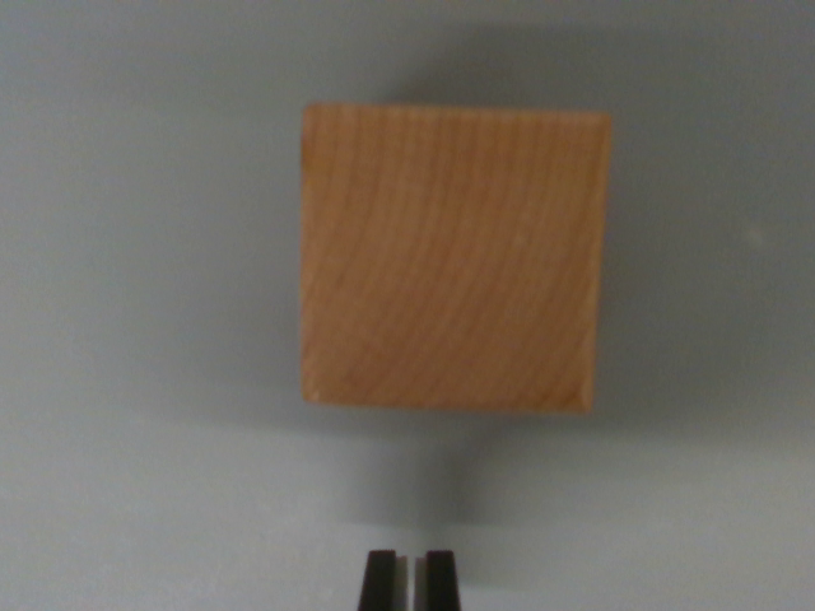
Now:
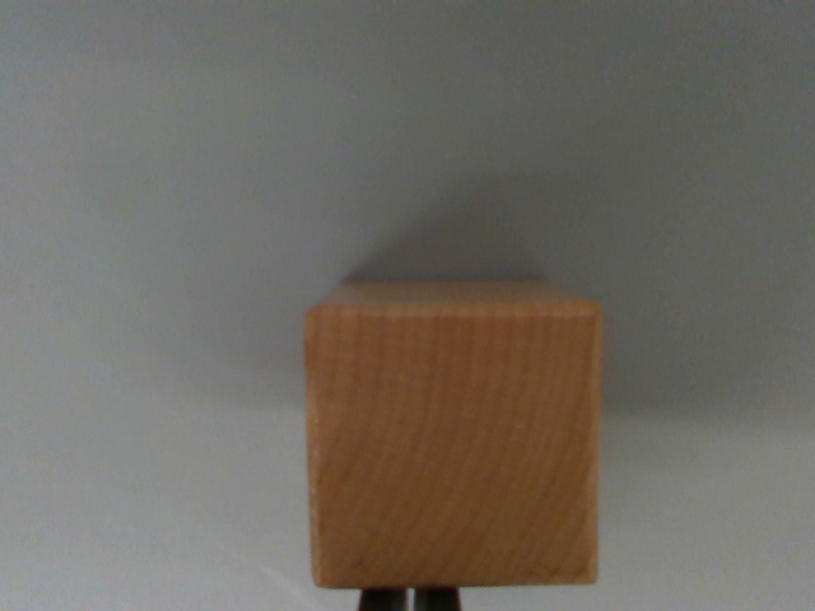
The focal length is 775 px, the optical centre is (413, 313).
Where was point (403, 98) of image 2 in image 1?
out of view
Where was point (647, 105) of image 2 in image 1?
out of view
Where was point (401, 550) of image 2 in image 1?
moved
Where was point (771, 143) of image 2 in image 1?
out of view
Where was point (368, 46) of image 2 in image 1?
out of view
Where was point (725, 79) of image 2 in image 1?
out of view
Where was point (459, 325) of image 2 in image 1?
moved
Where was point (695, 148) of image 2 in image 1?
out of view
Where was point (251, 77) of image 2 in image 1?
out of view
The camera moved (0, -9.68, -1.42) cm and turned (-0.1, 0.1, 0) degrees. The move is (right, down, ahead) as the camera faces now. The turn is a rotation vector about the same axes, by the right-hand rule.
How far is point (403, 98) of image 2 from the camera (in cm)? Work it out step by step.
Same point in image 1: out of view, so can't triangulate
Estimated depth ≈ 15.3 cm
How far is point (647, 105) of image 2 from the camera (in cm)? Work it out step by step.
Same point in image 1: out of view, so can't triangulate
Estimated depth ≈ 15.3 cm
